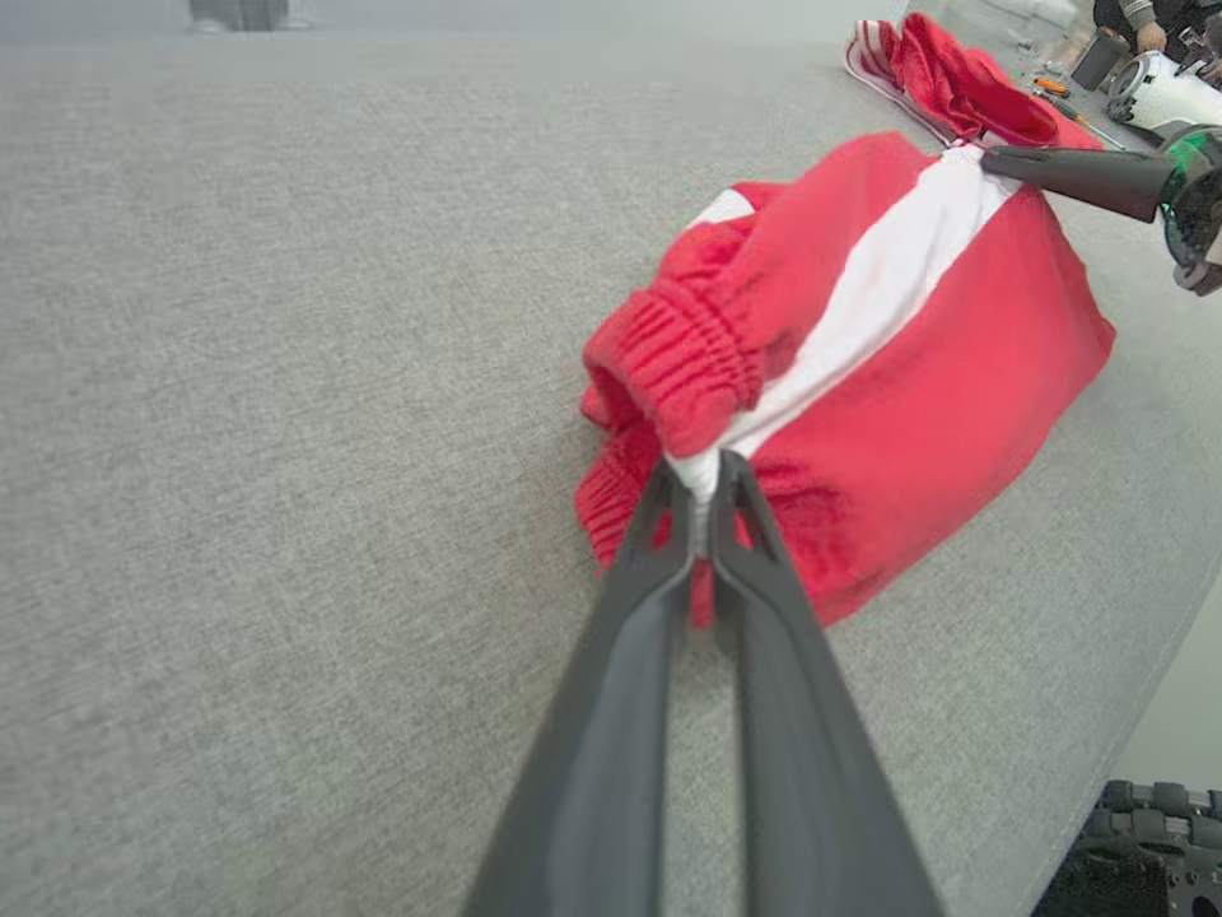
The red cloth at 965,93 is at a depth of 17.5 inches.
